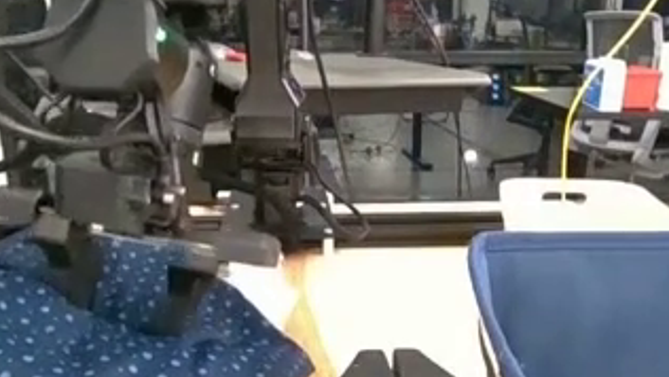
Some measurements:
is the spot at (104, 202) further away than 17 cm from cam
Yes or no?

Yes

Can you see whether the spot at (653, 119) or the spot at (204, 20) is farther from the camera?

The spot at (653, 119)

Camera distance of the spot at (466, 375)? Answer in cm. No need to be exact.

49 cm

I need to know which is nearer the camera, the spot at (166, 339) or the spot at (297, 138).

The spot at (166, 339)

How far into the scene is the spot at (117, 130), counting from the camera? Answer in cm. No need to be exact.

40 cm

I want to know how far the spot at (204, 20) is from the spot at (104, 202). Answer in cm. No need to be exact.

14 cm

